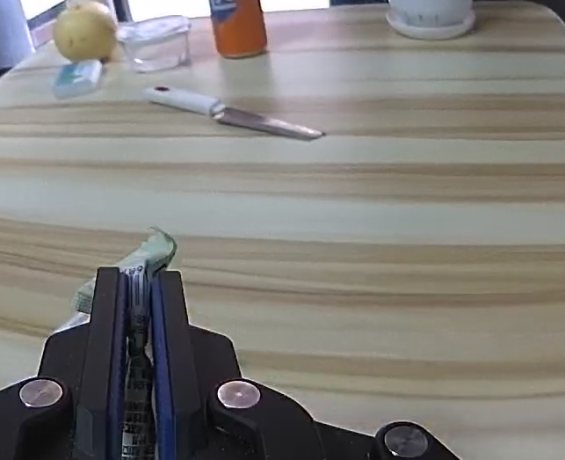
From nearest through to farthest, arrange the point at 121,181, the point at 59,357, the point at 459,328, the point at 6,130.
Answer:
the point at 59,357, the point at 459,328, the point at 121,181, the point at 6,130

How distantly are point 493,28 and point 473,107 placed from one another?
221mm

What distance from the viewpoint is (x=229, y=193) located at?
40.4 centimetres

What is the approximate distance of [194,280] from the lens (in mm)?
333

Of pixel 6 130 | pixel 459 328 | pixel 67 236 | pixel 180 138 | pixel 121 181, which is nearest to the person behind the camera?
pixel 459 328

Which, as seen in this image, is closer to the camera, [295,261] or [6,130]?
[295,261]

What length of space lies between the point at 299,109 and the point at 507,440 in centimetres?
35.5

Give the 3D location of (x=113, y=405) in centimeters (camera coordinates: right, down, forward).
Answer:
(-2.5, 2.9, 8.1)

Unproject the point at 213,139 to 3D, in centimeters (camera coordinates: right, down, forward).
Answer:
(-6.1, -8.0, 47.1)

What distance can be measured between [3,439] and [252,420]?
0.037m

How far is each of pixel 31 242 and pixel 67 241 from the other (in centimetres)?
3.0

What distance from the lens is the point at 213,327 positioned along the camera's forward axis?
0.301 meters

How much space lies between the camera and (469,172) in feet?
1.286

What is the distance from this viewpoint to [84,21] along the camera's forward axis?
0.617 metres

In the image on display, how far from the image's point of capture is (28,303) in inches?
12.71

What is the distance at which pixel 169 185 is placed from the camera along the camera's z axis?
0.421 meters

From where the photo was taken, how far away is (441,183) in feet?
1.266

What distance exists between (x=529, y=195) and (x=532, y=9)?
43.8 centimetres

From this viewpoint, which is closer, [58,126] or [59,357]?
[59,357]

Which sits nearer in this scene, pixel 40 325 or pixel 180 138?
pixel 40 325

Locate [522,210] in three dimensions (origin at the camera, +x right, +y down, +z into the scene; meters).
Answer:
(0.168, -0.007, 0.352)

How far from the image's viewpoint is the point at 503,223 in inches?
13.58
